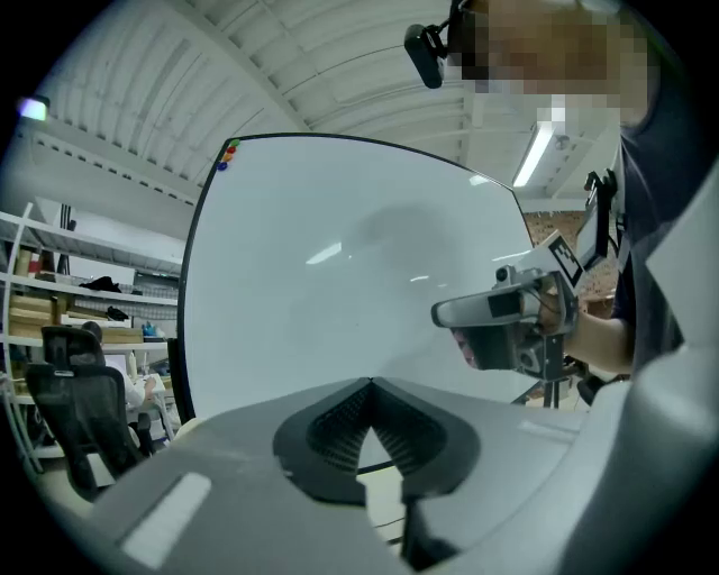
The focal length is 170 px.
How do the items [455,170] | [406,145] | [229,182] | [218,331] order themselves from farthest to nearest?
[406,145]
[455,170]
[229,182]
[218,331]

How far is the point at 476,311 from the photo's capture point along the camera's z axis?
12.9cm

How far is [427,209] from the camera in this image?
42.3 centimetres

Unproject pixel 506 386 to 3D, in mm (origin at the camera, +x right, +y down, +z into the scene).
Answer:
(444, 301, 392)

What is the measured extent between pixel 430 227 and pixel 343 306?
304 mm

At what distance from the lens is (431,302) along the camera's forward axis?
0.375 metres

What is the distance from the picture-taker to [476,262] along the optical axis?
17.07 inches

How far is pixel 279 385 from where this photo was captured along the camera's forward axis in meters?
0.273

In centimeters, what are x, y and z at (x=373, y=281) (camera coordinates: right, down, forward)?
(2.2, -1.9, 35.0)

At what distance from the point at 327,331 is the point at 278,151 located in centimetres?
48.6

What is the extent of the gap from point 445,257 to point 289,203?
397mm

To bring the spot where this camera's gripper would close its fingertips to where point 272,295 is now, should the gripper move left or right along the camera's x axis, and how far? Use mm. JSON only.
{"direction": "left", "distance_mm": 180}

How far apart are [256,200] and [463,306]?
17.12 inches

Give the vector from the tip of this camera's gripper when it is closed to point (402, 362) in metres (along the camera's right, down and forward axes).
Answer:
(0.075, 0.097, 0.224)

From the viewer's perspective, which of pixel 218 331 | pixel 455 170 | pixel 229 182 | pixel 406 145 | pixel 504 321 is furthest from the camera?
pixel 406 145

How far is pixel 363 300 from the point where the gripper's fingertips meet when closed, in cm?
23.1

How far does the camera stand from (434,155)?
0.487 metres

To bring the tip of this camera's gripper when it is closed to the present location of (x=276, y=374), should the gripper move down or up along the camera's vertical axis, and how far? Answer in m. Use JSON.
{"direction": "down", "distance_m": 0.103}

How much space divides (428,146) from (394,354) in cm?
213.3

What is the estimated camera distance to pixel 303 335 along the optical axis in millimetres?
301

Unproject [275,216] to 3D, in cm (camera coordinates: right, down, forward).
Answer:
(-18.8, -16.0, 32.7)

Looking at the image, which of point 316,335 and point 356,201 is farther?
point 356,201

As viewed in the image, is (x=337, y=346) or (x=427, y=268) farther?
(x=427, y=268)

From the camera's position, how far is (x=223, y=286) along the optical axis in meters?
0.278

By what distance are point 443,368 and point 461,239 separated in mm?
348

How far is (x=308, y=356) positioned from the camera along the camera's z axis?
296 millimetres

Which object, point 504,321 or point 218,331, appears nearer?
point 504,321
